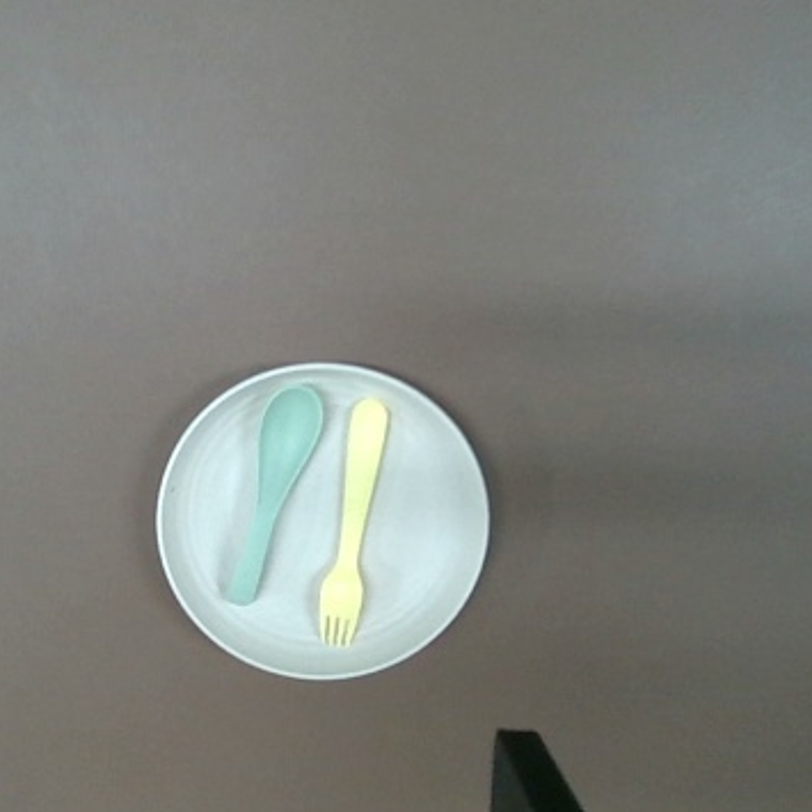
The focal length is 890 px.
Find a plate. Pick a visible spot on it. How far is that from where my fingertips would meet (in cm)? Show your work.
Where the fingertips would meet: at (232, 779), depth ≈ 16.4 cm
Plate: at (419, 502), depth ≈ 55.1 cm
Forward = object depth - fingertip depth = 55.1 - 16.4 = 38.7 cm
Right of the fingertips ≈ 9.2 cm
Down from the fingertips ≈ -2.7 cm
Straight-line distance = √(forward² + right² + down²) = √(38.7² + 9.2² + (-2.7)²) = 39.9 cm
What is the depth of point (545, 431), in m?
0.54
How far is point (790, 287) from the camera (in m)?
0.52
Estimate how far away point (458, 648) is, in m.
0.58
